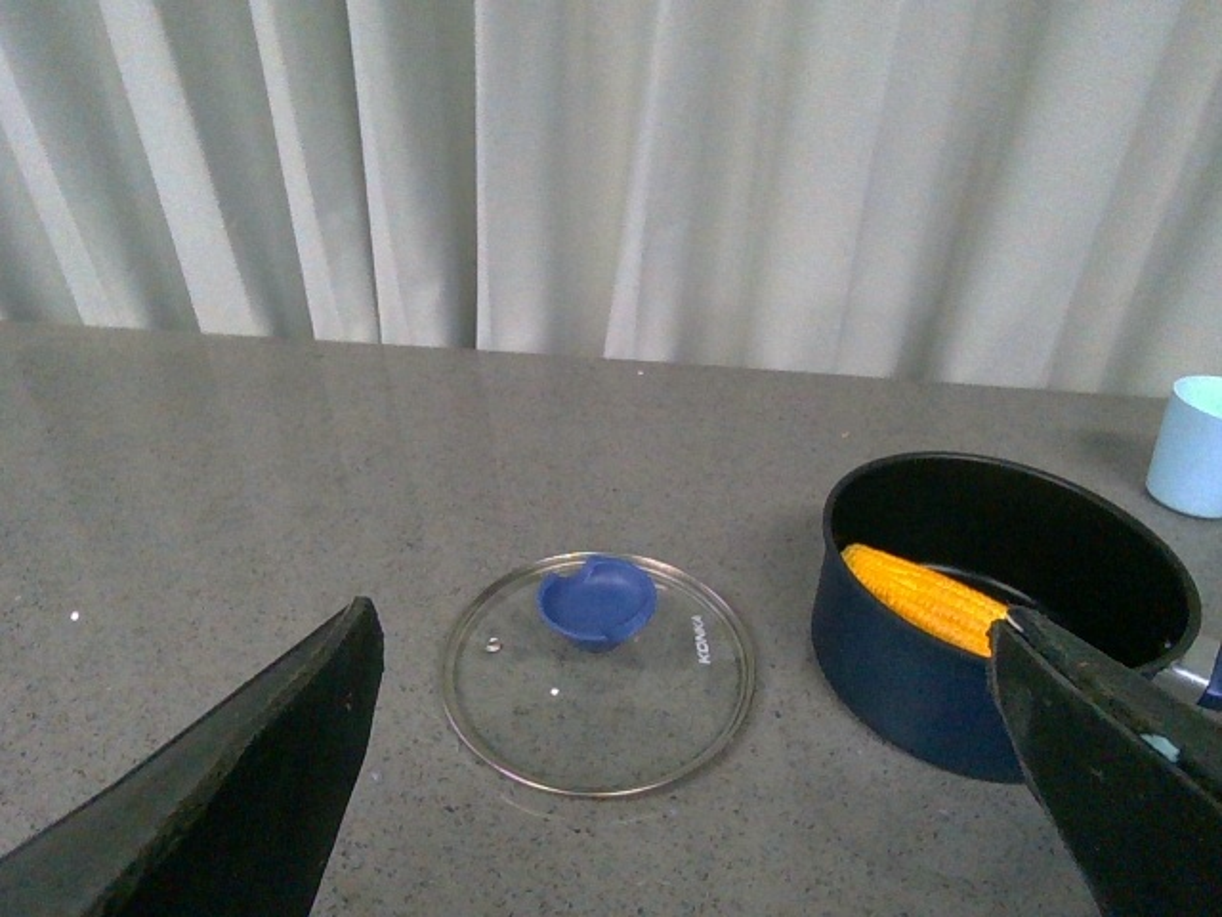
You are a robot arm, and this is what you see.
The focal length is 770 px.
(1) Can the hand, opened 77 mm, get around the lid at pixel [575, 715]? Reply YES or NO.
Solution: NO.
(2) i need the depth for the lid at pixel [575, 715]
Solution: 387 mm.
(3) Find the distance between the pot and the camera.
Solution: 448 mm.
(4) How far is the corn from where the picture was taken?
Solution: 356 mm.
